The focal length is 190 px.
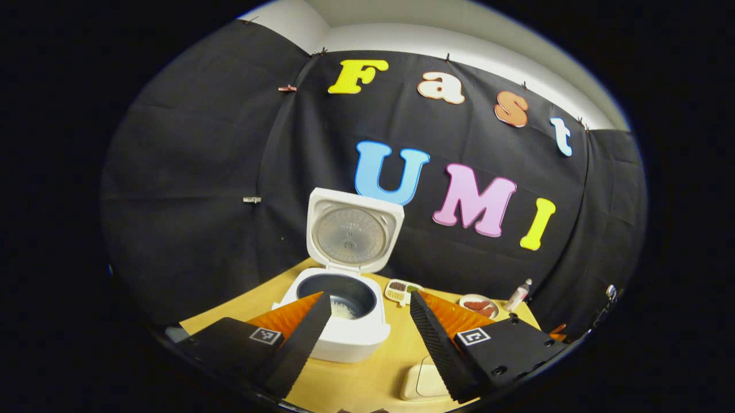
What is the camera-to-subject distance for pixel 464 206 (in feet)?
2.352

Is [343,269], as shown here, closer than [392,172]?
Yes

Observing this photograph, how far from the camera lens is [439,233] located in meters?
0.761

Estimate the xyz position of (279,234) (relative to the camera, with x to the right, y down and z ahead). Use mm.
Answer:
(-499, 155, 932)

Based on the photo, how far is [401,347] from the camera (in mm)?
372

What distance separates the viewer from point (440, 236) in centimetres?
76.2

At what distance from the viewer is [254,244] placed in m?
0.901

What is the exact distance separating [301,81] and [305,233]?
103.5cm

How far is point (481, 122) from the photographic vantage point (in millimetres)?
625

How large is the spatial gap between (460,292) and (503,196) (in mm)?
569

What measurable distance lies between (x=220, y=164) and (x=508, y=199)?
1323 millimetres

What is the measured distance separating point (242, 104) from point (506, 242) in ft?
4.815

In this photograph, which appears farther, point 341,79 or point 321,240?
point 341,79

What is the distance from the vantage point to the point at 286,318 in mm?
94

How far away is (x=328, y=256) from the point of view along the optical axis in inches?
19.91

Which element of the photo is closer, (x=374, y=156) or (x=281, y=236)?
(x=374, y=156)

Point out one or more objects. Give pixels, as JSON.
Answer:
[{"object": "open rice cooker", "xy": [338, 321]}]

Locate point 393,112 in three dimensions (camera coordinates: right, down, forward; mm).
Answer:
(116, -517, 731)
